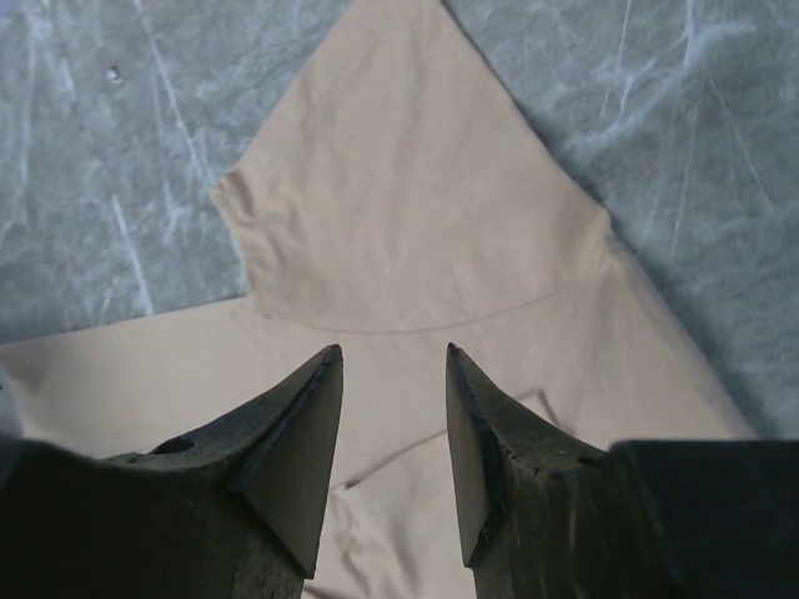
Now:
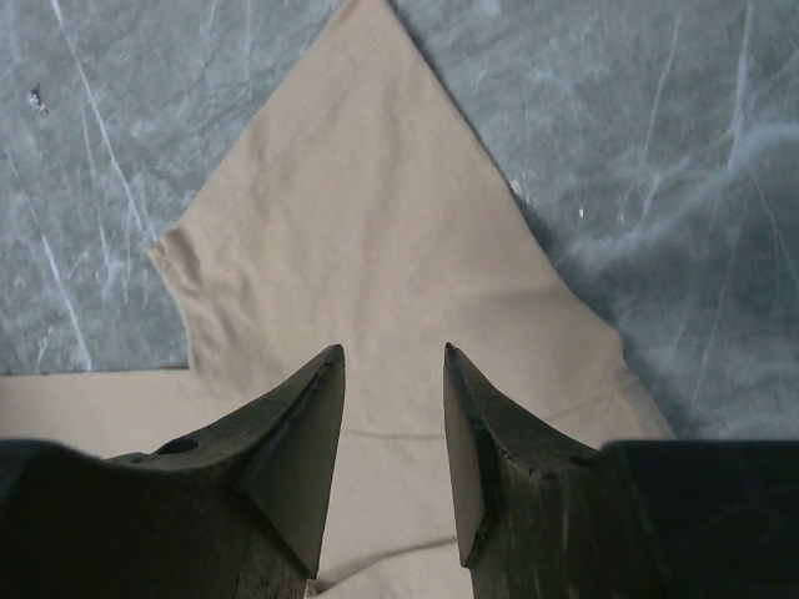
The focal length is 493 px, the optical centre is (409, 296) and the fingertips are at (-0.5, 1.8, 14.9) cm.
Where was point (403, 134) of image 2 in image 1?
[426, 66]
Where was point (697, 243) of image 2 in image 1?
[664, 129]
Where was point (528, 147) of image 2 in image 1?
[527, 66]
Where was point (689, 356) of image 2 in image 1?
[664, 225]
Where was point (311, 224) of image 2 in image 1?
[350, 151]
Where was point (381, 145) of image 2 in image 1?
[408, 77]
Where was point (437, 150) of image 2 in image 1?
[454, 76]
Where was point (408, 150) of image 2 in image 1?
[430, 79]
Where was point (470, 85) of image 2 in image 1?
[479, 21]
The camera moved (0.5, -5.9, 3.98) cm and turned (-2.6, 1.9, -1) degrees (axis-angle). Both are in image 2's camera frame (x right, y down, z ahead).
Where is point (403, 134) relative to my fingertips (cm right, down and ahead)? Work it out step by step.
Match in image 1: (426, 66)
Lens distortion: small
With the camera's turn undone = (426, 66) rotated by (2.6, -1.9, 1) degrees = (414, 39)
Disparity in y = 39 - 134 = -95 px
Pixels from centre = 39 - 296 = -257 px
Depth = (focal length * move down - pixels from centre * move ahead) / disparity = (493 * (-5.9) - (-257) * 3.98) / (-95) = (-2908.7 - (-1022.86)) / (-95) = -1885.84 / (-95) = 19.9 cm
Right of the camera = (x - centre x) * depth / focal length = (403 - 409) * 19.9 / 493 = -0.2 cm
Down from the camera = (y - centre y) * depth / focal length = (134 - 296) * 19.9 / 493 = -6.5 cm
From the fingertips = (right, down, depth) - fingertips = (-0.2, -6.5, 19.9) - (-0.5, 1.8, 14.9) = (0.3, -8.3, 5.0) cm
Would closing now pinch that exact spot? no
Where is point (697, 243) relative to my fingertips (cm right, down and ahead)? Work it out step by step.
Match in image 1: (664, 129)
Lens distortion: small
With the camera's turn undone = (664, 129) rotated by (2.6, -1.9, 1) degrees = (651, 111)
Disparity in y = 111 - 243 = -132 px
Pixels from centre = 111 - 296 = -185 px
Depth = (focal length * move down - pixels from centre * move ahead) / disparity = (493 * (-5.9) - (-185) * 3.98) / (-132) = (-2908.7 - (-736.3)) / (-132) = -2172.4 / (-132) = 16.5 cm
Right of the camera = (x - centre x) * depth / focal length = (697 - 409) * 16.5 / 493 = 9.6 cm
Down from the camera = (y - centre y) * depth / focal length = (243 - 296) * 16.5 / 493 = -1.8 cm
From the fingertips = (right, down, depth) - fingertips = (9.6, -1.8, 16.5) - (-0.5, 1.8, 14.9) = (10.1, -3.6, 1.6) cm
Would closing now pinch that exact spot? no
